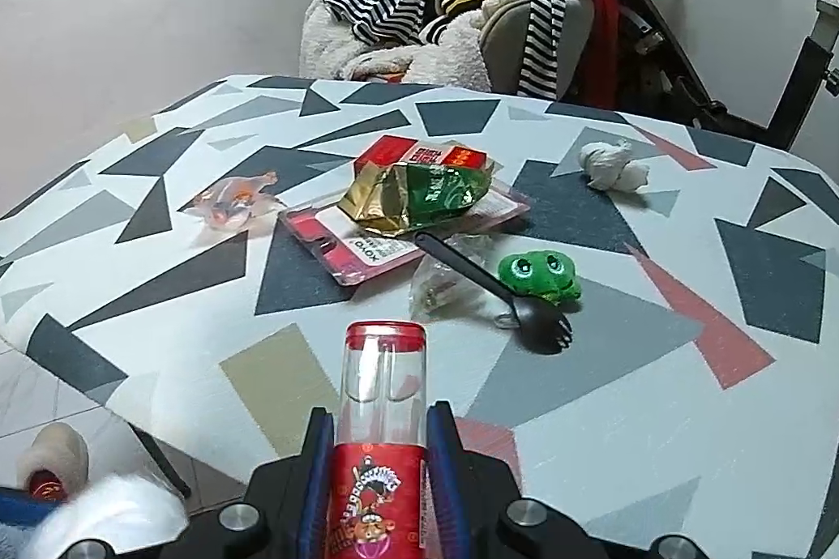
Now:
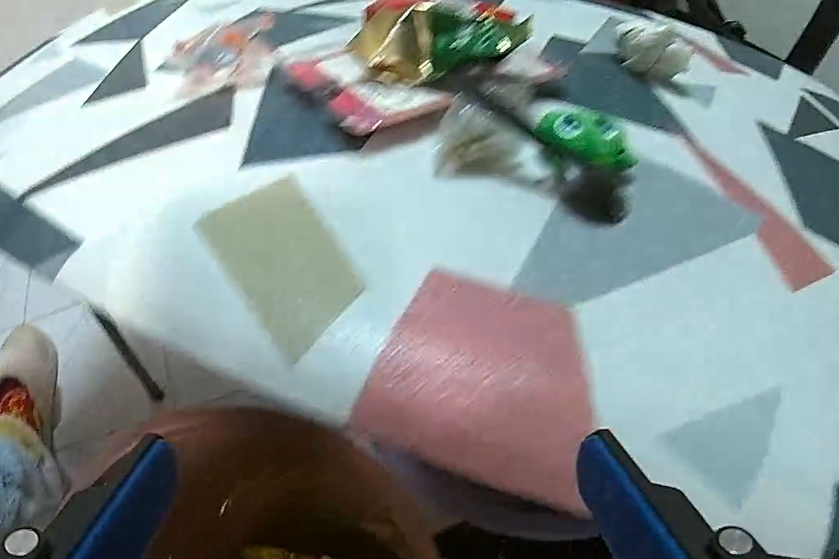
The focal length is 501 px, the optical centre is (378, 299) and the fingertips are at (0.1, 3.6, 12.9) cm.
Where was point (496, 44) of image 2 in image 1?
[463, 197]
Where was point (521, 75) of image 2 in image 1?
[491, 214]
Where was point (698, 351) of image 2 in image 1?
[624, 453]
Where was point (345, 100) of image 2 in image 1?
[338, 253]
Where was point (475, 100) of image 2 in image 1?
[443, 253]
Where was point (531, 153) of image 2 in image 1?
[490, 295]
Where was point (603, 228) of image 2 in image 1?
[549, 356]
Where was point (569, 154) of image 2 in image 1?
[522, 294]
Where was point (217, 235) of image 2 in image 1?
[238, 374]
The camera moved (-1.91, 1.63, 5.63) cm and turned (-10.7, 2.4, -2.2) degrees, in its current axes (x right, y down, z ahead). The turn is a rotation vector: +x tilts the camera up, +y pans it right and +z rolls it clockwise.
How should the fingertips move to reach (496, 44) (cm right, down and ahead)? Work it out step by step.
Same point in image 1: (463, 197)
Lens distortion: too large to triangulate
Estimated depth ≈ 23.2 cm
Right of the camera ≈ 6.1 cm
Down from the camera ≈ -13.3 cm
From the fingertips = (right, down, depth) − fingertips = (6.1, -13.3, 23.2) − (0.1, 3.6, 12.9) = (6.0, -16.9, 10.3) cm
Between the fingers? no
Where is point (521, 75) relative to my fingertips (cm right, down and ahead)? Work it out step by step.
Same point in image 1: (491, 214)
Lens distortion: too large to triangulate
Estimated depth ≈ 27.3 cm
Right of the camera ≈ 8.7 cm
Down from the camera ≈ -13.6 cm
From the fingertips = (right, down, depth) − fingertips = (8.7, -13.6, 27.3) − (0.1, 3.6, 12.9) = (8.6, -17.2, 14.4) cm
Between the fingers? no
